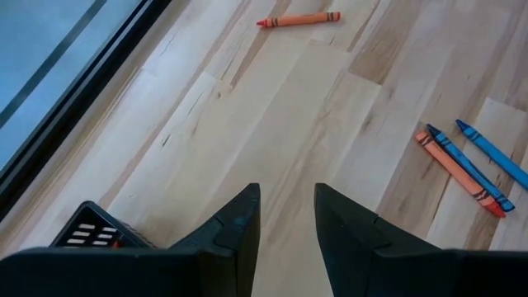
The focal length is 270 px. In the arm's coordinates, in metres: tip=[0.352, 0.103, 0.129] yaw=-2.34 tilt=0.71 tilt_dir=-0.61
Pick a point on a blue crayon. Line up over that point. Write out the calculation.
Blue crayon: at (442, 140)
Where the gripper would land: (299, 225)
Offset right in the picture ≈ 0.131 m
Offset up in the picture ≈ 0.069 m
Picture right, in the arm's axes = (cos(yaw), sin(yaw)) = (cos(-2.34), sin(-2.34)) = (-0.696, -0.718)
Picture up, in the arm's axes = (-sin(yaw), cos(yaw)) = (0.718, -0.696)
Move = offset right · picture right + offset up · picture up = 0.131 · (-0.696, -0.718) + 0.069 · (0.718, -0.696) = (-0.042, -0.142) m
Goal = tip + move = (0.352, 0.103) + (-0.042, -0.142) = (0.310, -0.039) m
Distance to move = √((-0.042)² + (-0.142)²) = 0.148 m
Already lined up (within 0.02 m)? 0.148 ≥ 0.02, so no
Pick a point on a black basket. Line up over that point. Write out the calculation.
Black basket: at (92, 230)
Where the gripper would land: (299, 225)
Offset right in the picture ≈ -0.173 m
Offset up in the picture ≈ -0.005 m
Picture right, in the arm's axes = (cos(yaw), sin(yaw)) = (cos(-2.34), sin(-2.34)) = (-0.696, -0.718)
Picture up, in the arm's axes = (-sin(yaw), cos(yaw)) = (0.718, -0.696)
Move = offset right · picture right + offset up · picture up = -0.173 · (-0.696, -0.718) + (-0.005) · (0.718, -0.696) = (0.117, 0.128) m
Goal = tip + move = (0.352, 0.103) + (0.117, 0.128) = (0.469, 0.231) m
Distance to move = √(0.117² + 0.128²) = 0.173 m
Already lined up (within 0.02 m)? 0.173 ≥ 0.02, so no
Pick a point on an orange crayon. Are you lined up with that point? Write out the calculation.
Orange crayon: at (481, 195)
Where the gripper would land: (299, 225)
Offset right in the picture ≈ 0.152 m
Offset up in the picture ≈ 0.020 m
Picture right, in the arm's axes = (cos(yaw), sin(yaw)) = (cos(-2.34), sin(-2.34)) = (-0.696, -0.718)
Picture up, in the arm's axes = (-sin(yaw), cos(yaw)) = (0.718, -0.696)
Move = offset right · picture right + offset up · picture up = 0.152 · (-0.696, -0.718) + 0.020 · (0.718, -0.696) = (-0.091, -0.123) m
Goal = tip + move = (0.352, 0.103) + (-0.091, -0.123) = (0.261, -0.020) m
Distance to move = √((-0.091)² + (-0.123)²) = 0.153 m
Lined up (within 0.02 m)? 0.153 ≥ 0.02, so no
